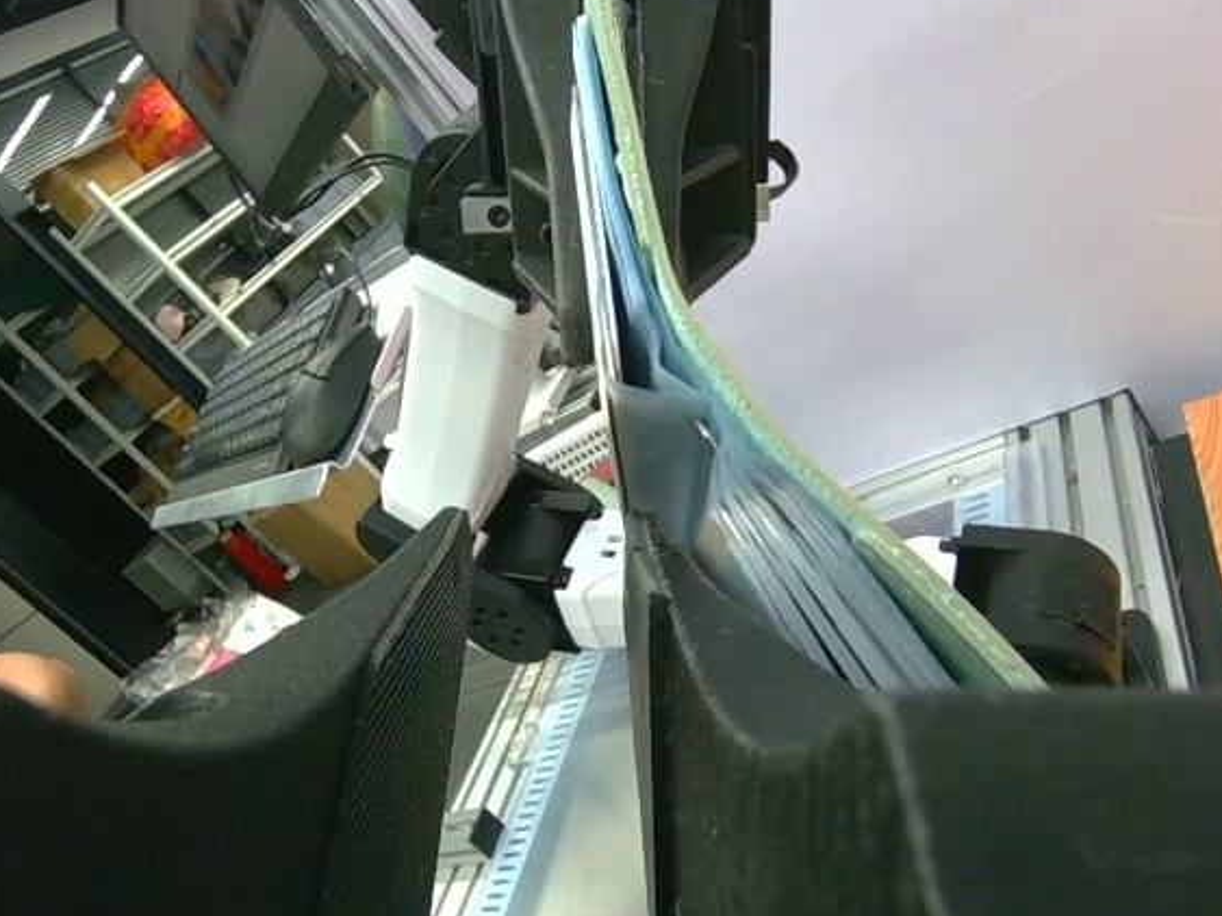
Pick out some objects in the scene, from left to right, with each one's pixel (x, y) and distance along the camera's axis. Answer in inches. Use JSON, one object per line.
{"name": "cardboard box", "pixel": [64, 187], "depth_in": 156.3}
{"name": "cardboard box", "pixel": [90, 339], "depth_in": 164.2}
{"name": "white metal shelf", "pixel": [116, 244], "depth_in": 159.5}
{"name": "cardboard box", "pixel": [126, 370], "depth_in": 166.8}
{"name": "red plastic bag", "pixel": [153, 129], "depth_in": 160.9}
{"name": "black keyboard", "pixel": [242, 415], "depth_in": 28.5}
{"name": "black computer mouse", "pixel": [324, 400], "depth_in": 21.9}

